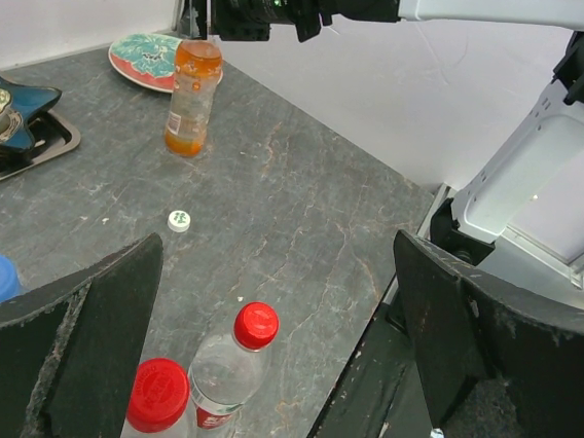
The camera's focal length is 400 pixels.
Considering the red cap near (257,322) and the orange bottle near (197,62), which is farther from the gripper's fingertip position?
The orange bottle
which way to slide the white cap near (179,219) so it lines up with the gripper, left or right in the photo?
Right
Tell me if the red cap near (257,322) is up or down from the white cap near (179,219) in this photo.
Down
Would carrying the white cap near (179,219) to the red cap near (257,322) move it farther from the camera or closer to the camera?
Closer
